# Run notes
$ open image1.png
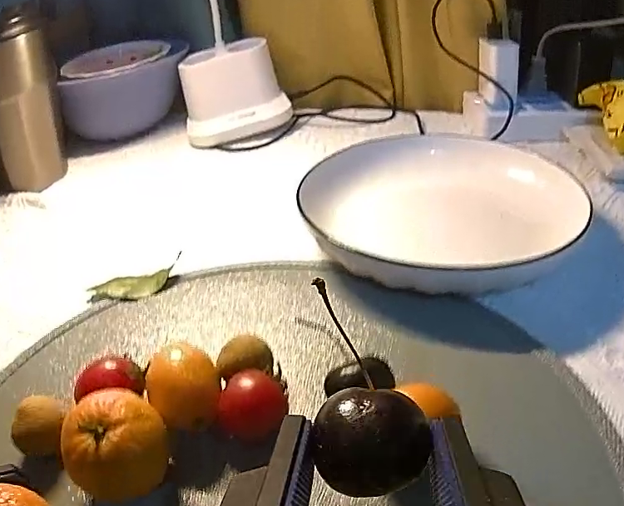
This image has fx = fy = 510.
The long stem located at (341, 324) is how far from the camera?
25.2 cm
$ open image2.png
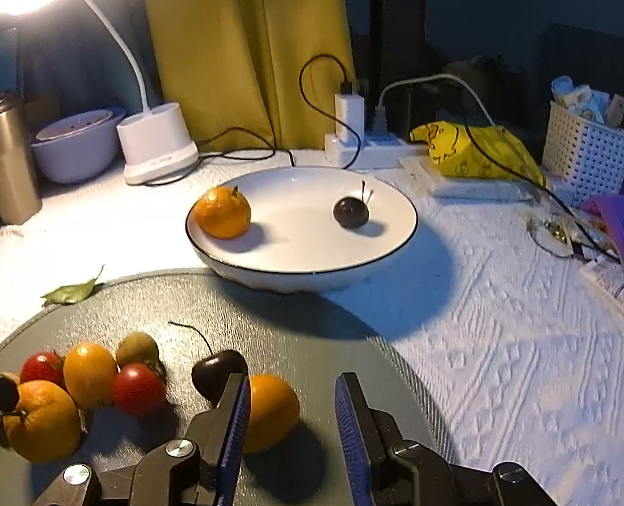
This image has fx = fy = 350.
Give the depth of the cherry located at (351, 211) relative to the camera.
27.6 cm
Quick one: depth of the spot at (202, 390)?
15.5 cm
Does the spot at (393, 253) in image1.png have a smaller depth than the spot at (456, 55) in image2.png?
Yes
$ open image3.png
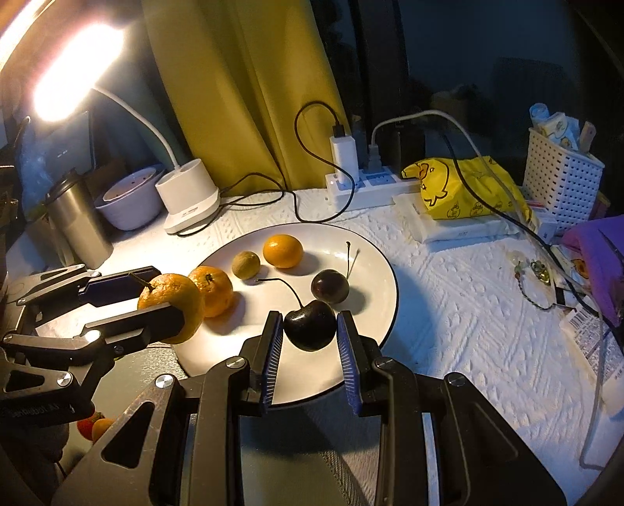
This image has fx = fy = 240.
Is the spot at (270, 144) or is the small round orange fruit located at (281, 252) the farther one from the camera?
The spot at (270, 144)
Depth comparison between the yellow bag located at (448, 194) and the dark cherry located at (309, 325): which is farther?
The yellow bag
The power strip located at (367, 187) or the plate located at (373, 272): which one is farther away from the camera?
The power strip
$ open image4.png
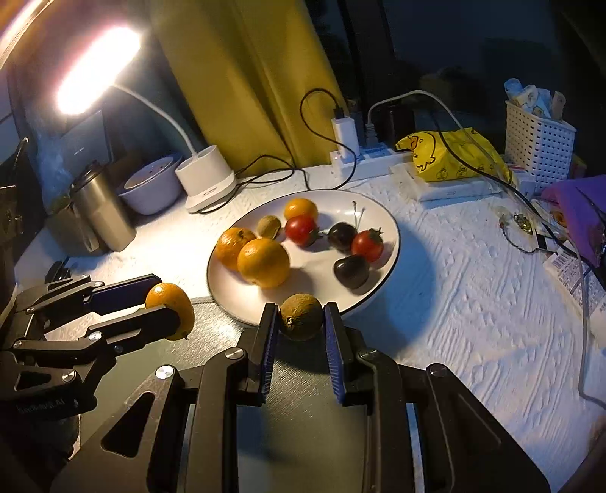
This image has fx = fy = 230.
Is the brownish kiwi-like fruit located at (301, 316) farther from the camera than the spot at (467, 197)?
No
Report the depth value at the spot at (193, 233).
32.5 cm
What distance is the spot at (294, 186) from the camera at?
35.6 cm
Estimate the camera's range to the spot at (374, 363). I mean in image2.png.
18.3 cm
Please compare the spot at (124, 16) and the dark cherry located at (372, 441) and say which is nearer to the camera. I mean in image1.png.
The dark cherry located at (372, 441)
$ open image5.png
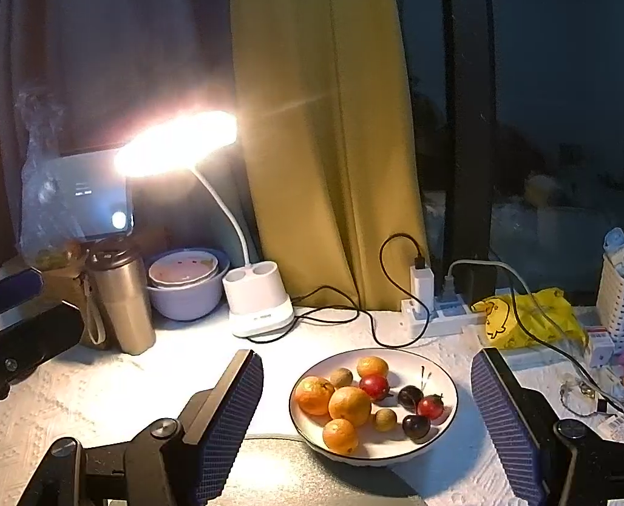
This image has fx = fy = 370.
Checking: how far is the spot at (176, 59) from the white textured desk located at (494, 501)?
71.1 cm
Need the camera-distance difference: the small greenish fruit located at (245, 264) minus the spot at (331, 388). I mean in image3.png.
10.3 cm
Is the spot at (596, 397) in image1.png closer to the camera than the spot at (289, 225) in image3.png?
Yes
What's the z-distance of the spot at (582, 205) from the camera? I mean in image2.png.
30.3 cm
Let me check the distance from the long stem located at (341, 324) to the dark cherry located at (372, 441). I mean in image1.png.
14.5 cm
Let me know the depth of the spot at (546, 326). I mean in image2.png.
20.1 cm
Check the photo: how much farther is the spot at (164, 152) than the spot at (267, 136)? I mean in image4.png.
8.5 cm
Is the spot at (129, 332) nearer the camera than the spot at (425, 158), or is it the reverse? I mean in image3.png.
The spot at (129, 332)
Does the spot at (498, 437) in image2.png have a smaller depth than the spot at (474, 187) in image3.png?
Yes
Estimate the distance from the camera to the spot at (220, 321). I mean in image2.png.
20.9 cm
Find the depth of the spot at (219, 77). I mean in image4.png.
27.4 cm
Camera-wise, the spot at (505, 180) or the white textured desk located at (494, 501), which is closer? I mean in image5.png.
The white textured desk located at (494, 501)
